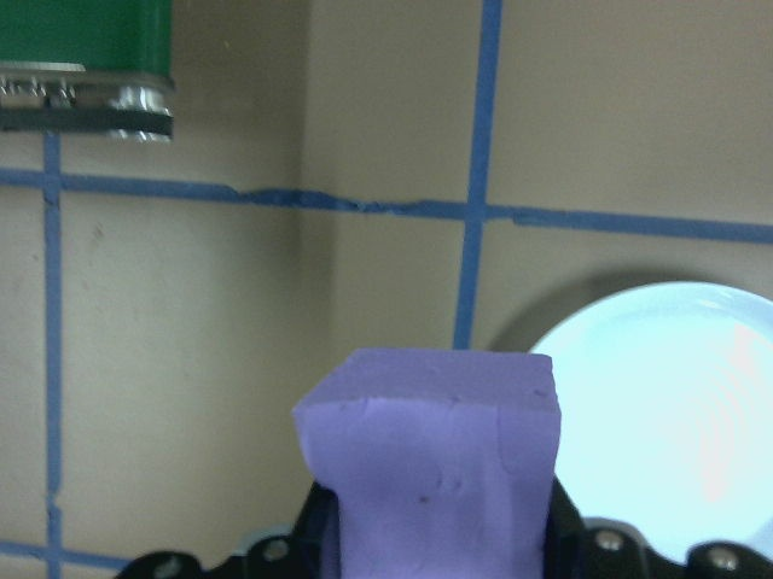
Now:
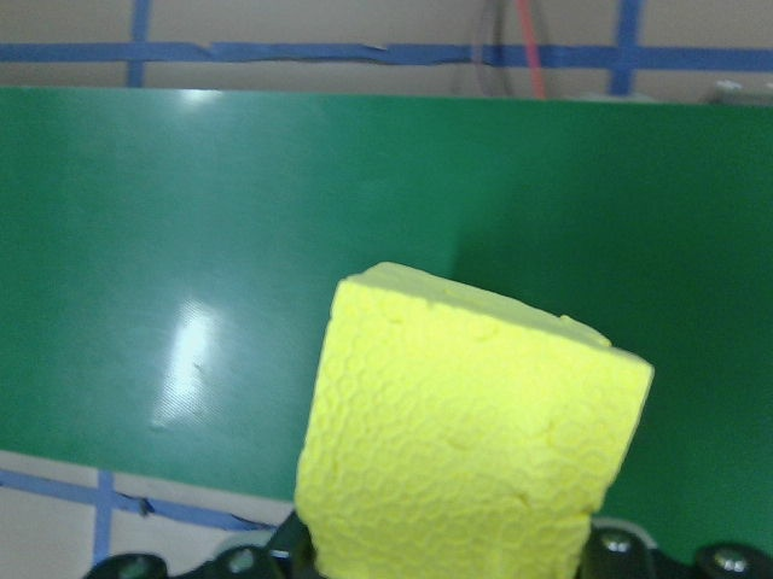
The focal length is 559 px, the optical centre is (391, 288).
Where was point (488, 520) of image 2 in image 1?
out of view
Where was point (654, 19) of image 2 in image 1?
out of view
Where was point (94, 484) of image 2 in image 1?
out of view
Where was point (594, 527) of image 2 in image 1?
on the gripper
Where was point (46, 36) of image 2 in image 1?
out of view
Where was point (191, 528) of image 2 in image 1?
out of view
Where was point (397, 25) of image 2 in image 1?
out of view
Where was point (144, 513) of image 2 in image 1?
out of view
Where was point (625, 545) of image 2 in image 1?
on the gripper
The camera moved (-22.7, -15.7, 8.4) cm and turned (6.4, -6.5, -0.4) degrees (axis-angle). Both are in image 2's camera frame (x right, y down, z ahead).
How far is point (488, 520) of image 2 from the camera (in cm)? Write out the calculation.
In image 1: out of view, so can't triangulate
Depth by eye ≈ 11.0 cm
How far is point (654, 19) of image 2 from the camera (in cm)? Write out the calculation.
In image 1: out of view, so can't triangulate
Depth by eye ≈ 24.1 cm
